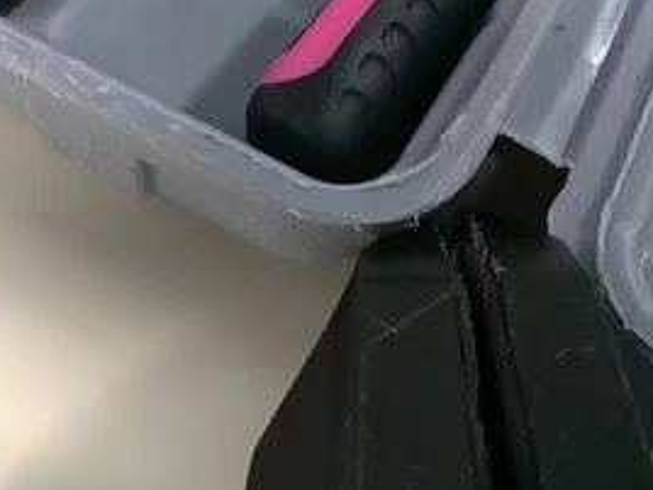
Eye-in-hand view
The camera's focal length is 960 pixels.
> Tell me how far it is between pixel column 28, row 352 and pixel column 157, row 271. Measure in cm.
1.4
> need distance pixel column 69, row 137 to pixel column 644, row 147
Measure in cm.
5.4
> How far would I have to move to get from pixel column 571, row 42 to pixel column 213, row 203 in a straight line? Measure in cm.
3.8
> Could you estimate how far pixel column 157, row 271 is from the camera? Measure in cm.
9.3
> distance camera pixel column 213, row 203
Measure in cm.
8.8
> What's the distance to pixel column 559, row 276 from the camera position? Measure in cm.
8.2
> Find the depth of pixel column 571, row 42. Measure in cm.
9.1
